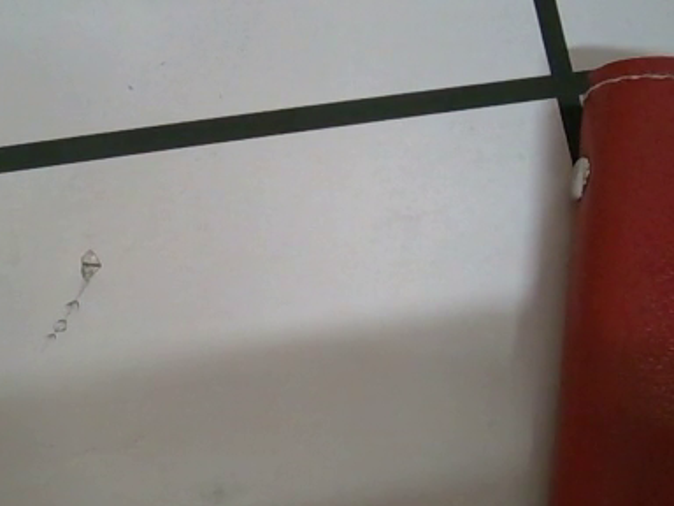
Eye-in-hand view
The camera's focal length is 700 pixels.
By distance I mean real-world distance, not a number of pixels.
The Euclidean distance from the point at (x=178, y=78) to the point at (x=620, y=157) measures 7 centimeters.
The Euclidean distance from the point at (x=660, y=192) to the point at (x=420, y=51) measures 4 centimeters.
The Euclidean distance from the point at (x=253, y=346) to the point at (x=652, y=352) measures 6 centimeters.
From where the picture was taken, the point at (x=660, y=192) is about 11 centimeters away.
